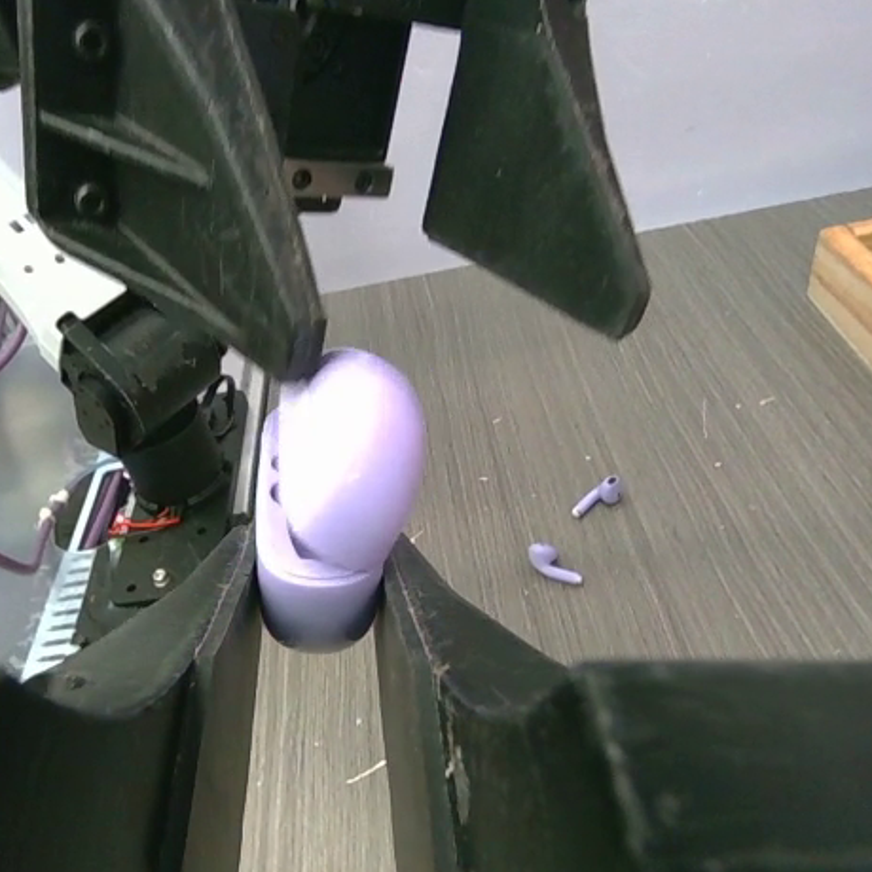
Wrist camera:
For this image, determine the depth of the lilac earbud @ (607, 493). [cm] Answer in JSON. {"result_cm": 42.5}
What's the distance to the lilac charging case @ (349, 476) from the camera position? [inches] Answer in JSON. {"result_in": 4.2}
